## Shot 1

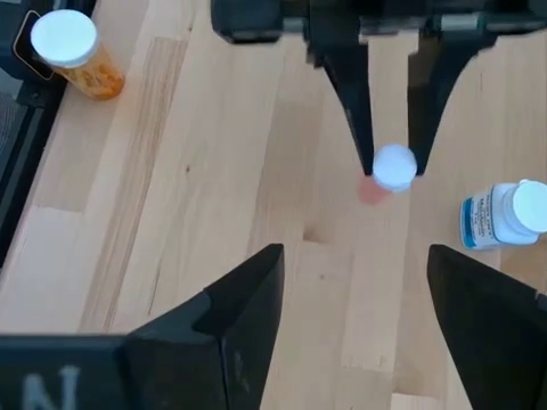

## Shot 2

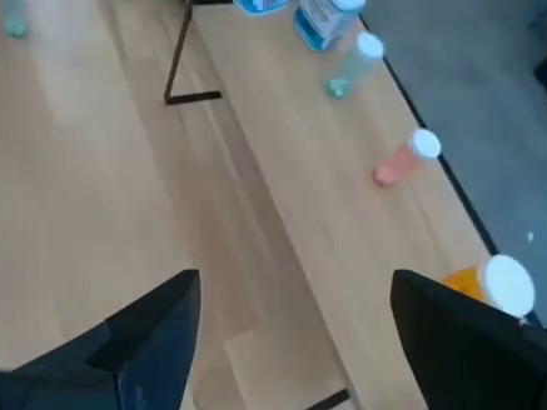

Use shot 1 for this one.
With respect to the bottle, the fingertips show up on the left side of the frame.
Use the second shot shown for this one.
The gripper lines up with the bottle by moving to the right.
